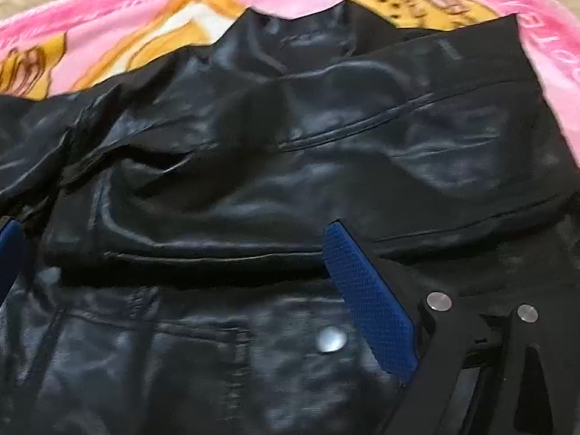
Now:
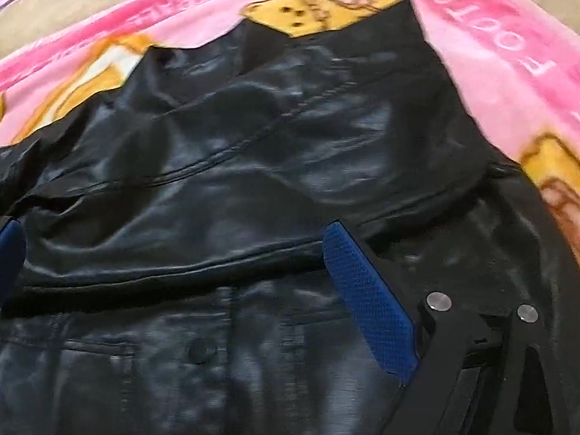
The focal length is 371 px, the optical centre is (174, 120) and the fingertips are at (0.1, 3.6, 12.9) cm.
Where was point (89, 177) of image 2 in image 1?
[194, 133]
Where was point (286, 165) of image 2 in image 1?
[408, 153]
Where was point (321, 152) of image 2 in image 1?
[441, 145]
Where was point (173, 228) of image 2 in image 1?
[289, 203]
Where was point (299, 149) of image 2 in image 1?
[421, 138]
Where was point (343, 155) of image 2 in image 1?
[461, 151]
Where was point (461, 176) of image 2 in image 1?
[558, 190]
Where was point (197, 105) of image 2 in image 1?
[317, 75]
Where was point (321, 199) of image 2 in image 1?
[441, 192]
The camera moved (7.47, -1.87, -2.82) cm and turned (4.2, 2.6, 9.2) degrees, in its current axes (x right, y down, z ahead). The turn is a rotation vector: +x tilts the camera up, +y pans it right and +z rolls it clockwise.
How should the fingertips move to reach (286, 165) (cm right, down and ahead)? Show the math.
Match in image 1: (408, 153)
Lens distortion: too large to triangulate
Depth ≈ 24.8 cm
Right of the camera ≈ 7.8 cm
Down from the camera ≈ 3.2 cm
From the fingertips = (right, down, depth) − fingertips = (7.8, 3.2, 24.8) − (0.1, 3.6, 12.9) = (7.7, -0.4, 11.9) cm
Is that point where the fingertips would close? no
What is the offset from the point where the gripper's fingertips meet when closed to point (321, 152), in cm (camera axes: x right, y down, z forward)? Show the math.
Match in image 1: (441, 145)
Lens distortion: too large to triangulate
Depth ≈ 23.7 cm
Right of the camera ≈ 9.9 cm
Down from the camera ≈ 2.1 cm
From the fingertips = (right, down, depth) − fingertips = (9.9, 2.1, 23.7) − (0.1, 3.6, 12.9) = (9.8, -1.5, 10.8) cm
Is that point where the fingertips would close? no
